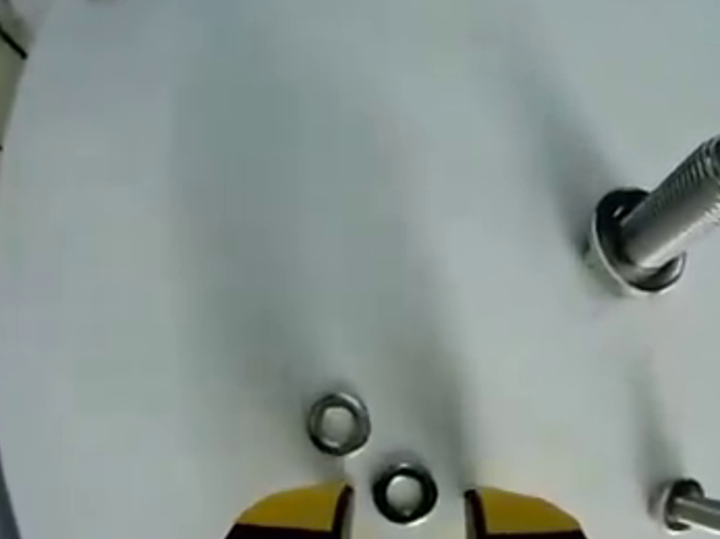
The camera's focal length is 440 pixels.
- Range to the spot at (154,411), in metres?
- Around 0.137 metres.
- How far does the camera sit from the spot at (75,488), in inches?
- Around 5.1 inches.
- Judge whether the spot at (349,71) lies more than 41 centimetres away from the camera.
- No.
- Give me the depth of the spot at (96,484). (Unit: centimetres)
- Around 13.0 centimetres.
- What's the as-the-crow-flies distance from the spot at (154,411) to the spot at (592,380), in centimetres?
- Around 15.0 centimetres.
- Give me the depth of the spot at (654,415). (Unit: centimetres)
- Around 12.0 centimetres.
